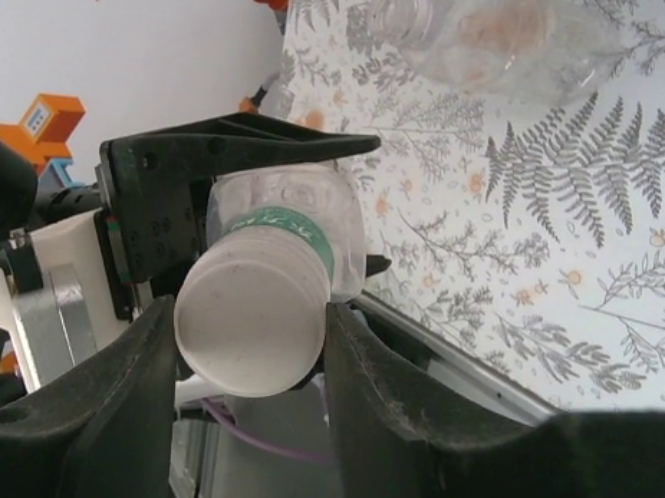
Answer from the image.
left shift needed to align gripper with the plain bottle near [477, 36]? no
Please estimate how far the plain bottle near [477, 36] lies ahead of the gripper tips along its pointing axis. ~20.1 cm
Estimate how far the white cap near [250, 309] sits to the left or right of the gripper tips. 0.1 cm to the left
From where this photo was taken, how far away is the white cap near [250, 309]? ~14.2 cm
